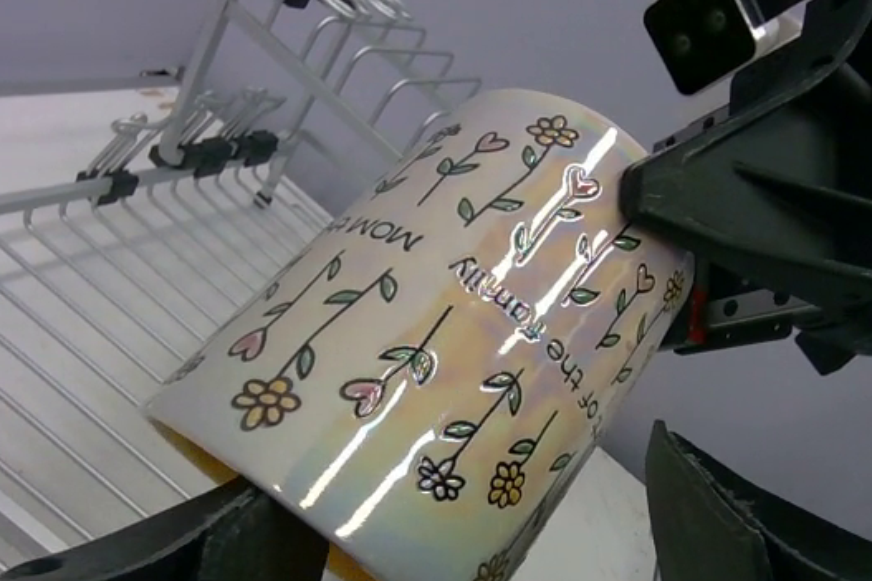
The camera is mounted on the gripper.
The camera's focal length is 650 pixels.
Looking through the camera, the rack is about 0.475 metres away.
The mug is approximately 0.075 metres in width.
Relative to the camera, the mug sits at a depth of 0.119 metres.
